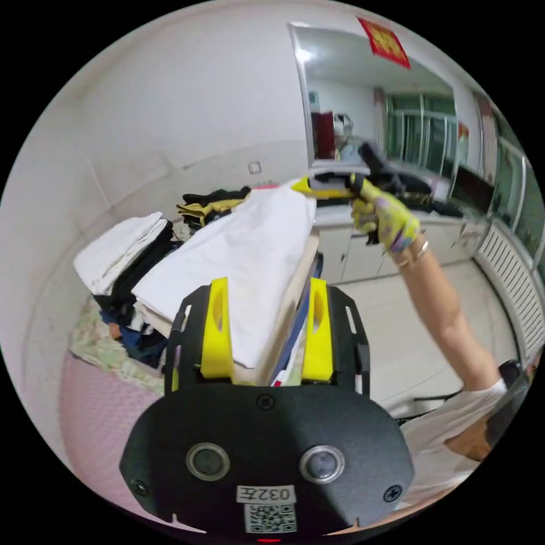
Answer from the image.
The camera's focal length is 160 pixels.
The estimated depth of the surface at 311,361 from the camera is 6.6 cm.
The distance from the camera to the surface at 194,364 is 6.2 cm.
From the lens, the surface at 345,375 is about 6.0 cm away.
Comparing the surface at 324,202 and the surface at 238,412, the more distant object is the surface at 324,202.
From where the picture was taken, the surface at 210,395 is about 4.6 cm away.
